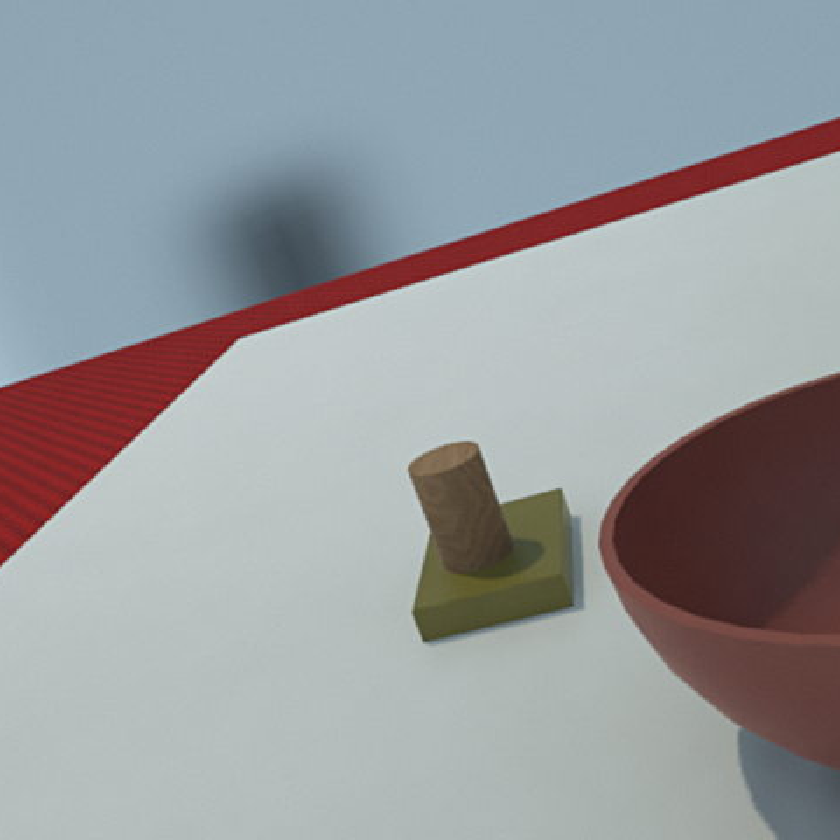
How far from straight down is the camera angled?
73 degrees
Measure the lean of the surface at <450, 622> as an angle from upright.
0 degrees
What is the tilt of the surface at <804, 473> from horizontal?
72 degrees
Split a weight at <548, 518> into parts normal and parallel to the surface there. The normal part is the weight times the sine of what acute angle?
90 degrees
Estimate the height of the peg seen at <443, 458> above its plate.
3 cm
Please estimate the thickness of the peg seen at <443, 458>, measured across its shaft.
2 cm
